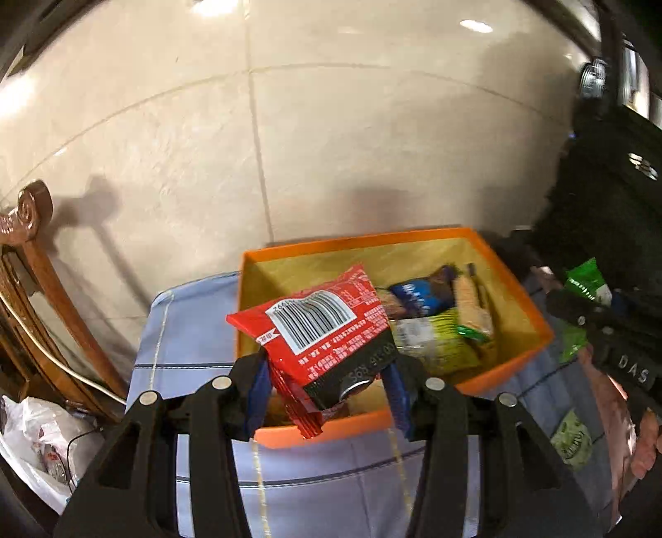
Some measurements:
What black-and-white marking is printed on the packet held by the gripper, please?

A barcode

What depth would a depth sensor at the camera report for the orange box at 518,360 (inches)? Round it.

The camera is 8 in from the orange box at 518,360.

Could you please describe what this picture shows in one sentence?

A black gripper holds a red snack packet over an orange box containing other packaged items, set on a blue-grey cloth beside a tiled surface.

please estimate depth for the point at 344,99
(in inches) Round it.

It's about 9 in away.

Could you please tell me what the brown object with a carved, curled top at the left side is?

Part of a wooden chair

